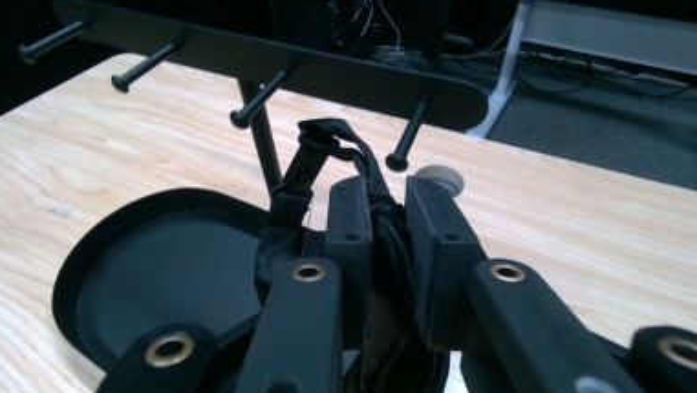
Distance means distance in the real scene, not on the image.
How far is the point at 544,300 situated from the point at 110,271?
0.36 metres

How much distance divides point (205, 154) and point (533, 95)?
151.1 cm

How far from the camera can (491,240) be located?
33.4 centimetres

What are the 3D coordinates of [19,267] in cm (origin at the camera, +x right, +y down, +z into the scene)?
(-28.3, 6.1, 34.2)

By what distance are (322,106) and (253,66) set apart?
298 mm

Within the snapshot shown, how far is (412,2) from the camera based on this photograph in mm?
1616

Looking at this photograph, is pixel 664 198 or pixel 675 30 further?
pixel 675 30

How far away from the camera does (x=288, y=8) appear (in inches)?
57.91

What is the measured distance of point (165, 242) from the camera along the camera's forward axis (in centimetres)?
34.9

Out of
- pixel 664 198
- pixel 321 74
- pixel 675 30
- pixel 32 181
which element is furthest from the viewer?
pixel 675 30

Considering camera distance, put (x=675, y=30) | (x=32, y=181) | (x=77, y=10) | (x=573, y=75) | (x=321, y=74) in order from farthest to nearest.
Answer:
(x=573, y=75) > (x=675, y=30) > (x=32, y=181) > (x=77, y=10) > (x=321, y=74)

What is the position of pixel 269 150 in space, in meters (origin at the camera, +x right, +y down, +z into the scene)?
(-0.048, -0.028, 0.246)

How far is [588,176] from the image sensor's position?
1.255ft

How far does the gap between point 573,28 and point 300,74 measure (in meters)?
1.47

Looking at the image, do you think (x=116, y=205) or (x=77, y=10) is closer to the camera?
(x=77, y=10)

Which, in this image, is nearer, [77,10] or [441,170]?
[77,10]

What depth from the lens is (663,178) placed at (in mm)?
1244

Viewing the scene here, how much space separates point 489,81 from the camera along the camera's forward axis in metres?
1.69

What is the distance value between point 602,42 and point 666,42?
0.566 feet

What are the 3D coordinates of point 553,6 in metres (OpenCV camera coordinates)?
(0.679, -0.631, 1.303)

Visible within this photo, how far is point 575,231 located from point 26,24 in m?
1.13

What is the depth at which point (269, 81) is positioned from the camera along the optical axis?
19.5cm

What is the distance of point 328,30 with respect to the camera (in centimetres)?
159.3
